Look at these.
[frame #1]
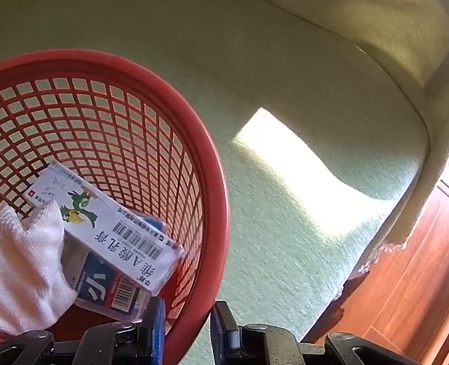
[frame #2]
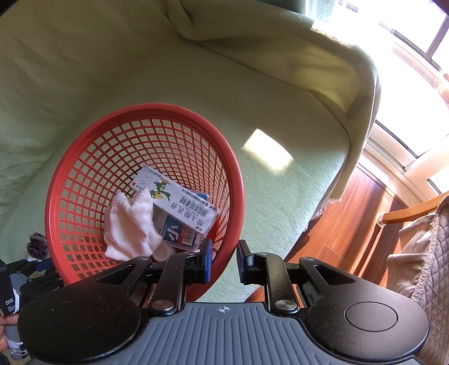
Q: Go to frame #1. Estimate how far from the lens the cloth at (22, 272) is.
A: Roughly 19.0 cm
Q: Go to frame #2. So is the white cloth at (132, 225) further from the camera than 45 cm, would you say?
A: No
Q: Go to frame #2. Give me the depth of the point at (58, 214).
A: Roughly 14.6 cm
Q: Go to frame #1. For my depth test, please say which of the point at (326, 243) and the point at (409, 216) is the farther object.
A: The point at (409, 216)
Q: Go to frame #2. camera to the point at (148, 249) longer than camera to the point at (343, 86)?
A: No
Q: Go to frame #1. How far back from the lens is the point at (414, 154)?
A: Roughly 41.8 cm
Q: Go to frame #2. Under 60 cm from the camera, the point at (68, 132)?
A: Yes
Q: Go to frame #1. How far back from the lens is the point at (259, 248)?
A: Roughly 34.5 cm
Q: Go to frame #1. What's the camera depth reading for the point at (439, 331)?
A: Roughly 71.2 cm
